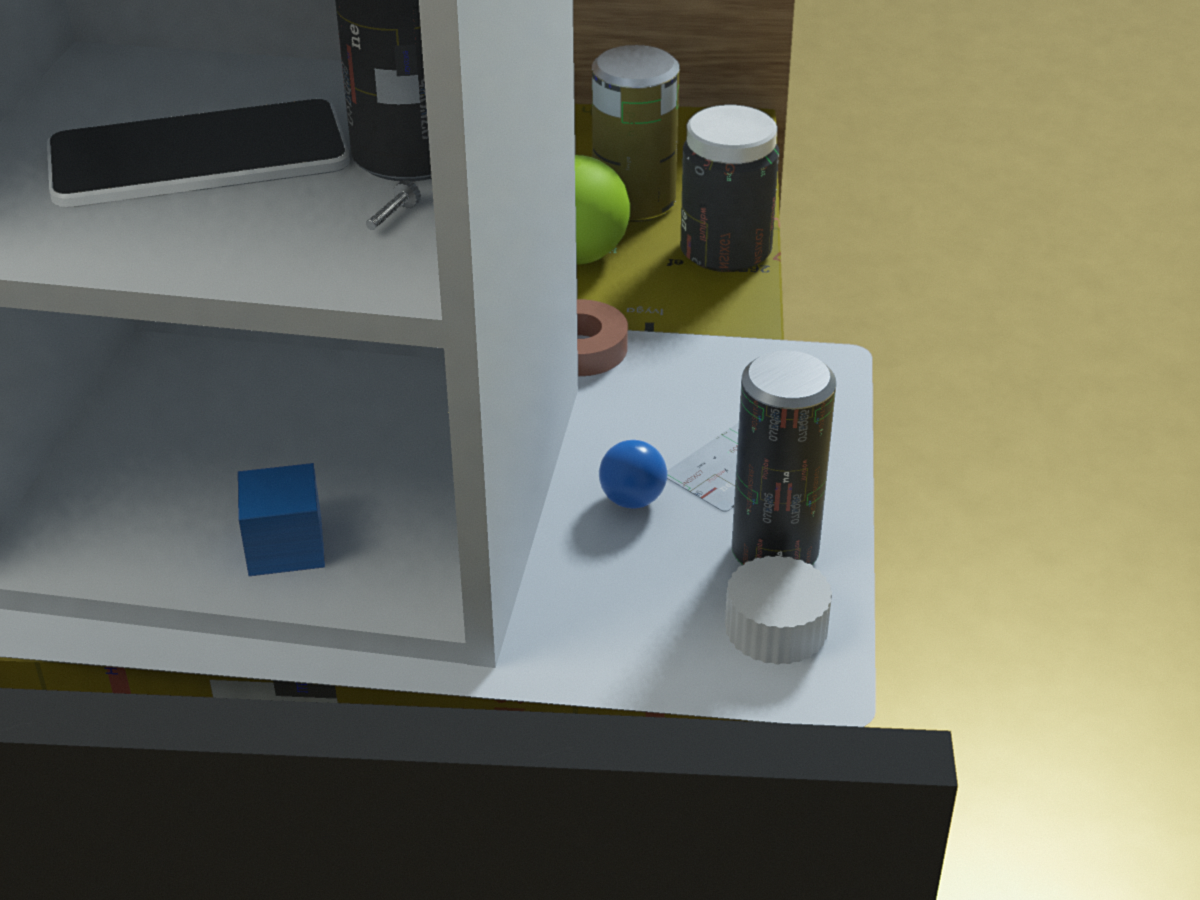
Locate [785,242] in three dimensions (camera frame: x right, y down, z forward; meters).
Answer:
(0.323, -0.361, 2.988)

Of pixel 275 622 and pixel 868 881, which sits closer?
pixel 868 881

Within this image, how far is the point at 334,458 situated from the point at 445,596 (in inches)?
5.92

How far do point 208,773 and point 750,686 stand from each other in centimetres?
51.8

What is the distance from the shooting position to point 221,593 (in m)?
0.99

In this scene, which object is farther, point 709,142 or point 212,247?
point 709,142

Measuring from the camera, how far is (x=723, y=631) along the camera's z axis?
3.243ft

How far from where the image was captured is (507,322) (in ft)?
2.95

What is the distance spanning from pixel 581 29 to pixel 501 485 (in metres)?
0.66

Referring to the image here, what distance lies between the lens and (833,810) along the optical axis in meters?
0.47

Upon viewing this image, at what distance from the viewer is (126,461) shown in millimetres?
1087

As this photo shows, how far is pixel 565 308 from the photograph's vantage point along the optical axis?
3.556ft

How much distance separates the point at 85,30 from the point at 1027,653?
1.52 metres

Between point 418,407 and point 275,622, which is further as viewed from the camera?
point 418,407

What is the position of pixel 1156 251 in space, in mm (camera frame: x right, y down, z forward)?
(960, -342, 2961)

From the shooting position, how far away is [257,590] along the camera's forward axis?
0.99 metres

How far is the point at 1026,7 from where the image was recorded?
3.75 meters
